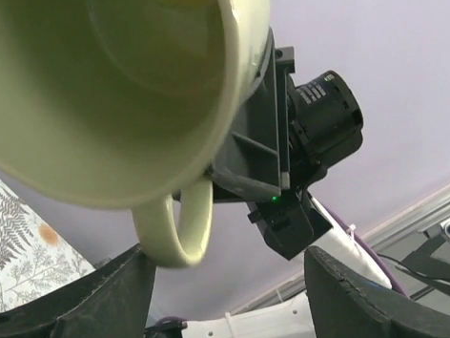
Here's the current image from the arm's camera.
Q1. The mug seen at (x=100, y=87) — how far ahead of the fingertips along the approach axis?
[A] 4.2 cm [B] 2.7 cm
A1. A

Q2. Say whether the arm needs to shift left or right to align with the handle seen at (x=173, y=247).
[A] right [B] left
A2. B

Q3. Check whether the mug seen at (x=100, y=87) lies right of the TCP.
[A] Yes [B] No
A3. B

